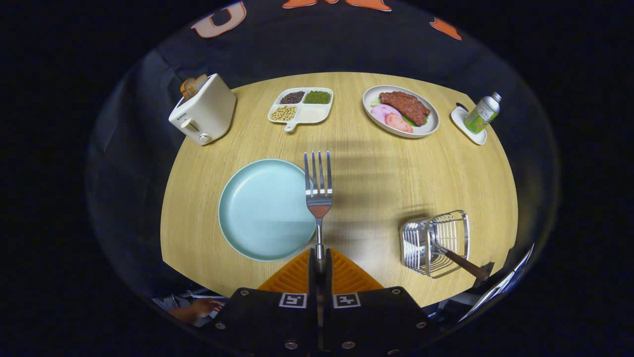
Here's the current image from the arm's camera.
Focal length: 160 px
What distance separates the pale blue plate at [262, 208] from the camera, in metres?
0.287 m
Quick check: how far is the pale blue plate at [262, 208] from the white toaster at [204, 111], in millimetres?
301 mm
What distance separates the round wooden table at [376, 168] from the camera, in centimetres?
29.4 cm
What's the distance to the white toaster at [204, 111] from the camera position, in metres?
0.272 m
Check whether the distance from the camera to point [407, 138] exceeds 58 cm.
no
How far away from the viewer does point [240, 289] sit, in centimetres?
6.3 cm
